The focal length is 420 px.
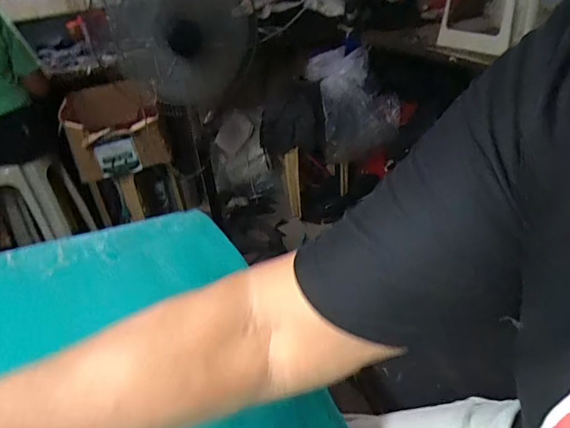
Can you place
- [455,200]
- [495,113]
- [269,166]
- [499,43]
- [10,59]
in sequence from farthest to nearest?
1. [269,166]
2. [10,59]
3. [499,43]
4. [455,200]
5. [495,113]

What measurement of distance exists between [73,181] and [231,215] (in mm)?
732

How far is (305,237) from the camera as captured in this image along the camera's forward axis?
1.837m

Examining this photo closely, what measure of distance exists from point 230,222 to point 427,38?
1.062 m

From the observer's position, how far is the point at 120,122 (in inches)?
76.54

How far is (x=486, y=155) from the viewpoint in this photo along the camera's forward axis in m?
0.194

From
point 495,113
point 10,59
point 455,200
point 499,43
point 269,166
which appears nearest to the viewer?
point 495,113

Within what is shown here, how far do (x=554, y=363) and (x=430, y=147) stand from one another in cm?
11.6

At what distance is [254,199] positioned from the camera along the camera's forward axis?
2.067 meters

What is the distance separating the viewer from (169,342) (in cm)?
26.1

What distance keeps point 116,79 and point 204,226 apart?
1.260 m

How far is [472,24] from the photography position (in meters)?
1.381

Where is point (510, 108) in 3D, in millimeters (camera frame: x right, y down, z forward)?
(98, -45, 182)

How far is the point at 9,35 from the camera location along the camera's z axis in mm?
1445

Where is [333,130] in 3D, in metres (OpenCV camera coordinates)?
(0.183, -0.316, 1.595)

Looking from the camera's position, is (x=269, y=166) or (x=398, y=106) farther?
(x=269, y=166)

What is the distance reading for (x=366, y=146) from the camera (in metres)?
1.734

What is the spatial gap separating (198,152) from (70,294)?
1.295 metres

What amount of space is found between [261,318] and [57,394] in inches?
4.94

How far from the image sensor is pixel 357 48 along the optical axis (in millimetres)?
1623

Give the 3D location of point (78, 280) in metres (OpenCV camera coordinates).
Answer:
(-0.275, 0.088, 0.558)

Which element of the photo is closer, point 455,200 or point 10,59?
point 455,200

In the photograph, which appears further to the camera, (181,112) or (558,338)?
(181,112)
